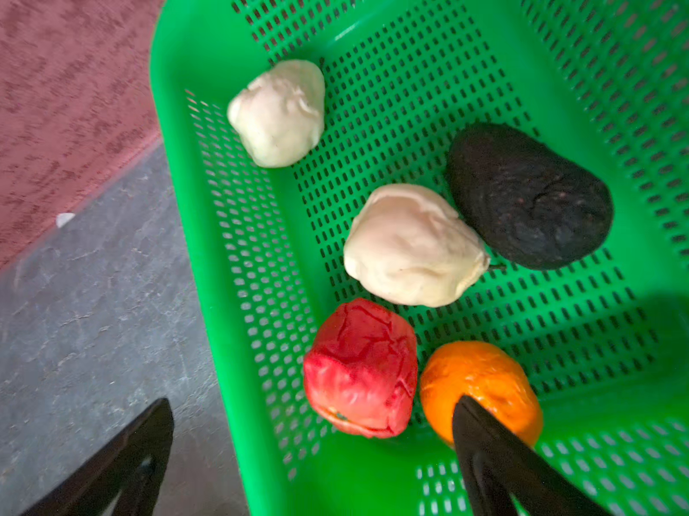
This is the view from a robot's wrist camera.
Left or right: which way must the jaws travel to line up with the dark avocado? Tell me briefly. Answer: right
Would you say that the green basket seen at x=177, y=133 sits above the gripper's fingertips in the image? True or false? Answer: True.
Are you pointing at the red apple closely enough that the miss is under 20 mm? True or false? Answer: False.
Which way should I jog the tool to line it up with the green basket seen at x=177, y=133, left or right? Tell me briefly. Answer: Left, no doubt.
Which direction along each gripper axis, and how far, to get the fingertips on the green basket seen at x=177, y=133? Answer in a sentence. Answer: Move the gripper 84 mm left, 66 mm up and 143 mm forward.
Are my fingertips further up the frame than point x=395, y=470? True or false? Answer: True.
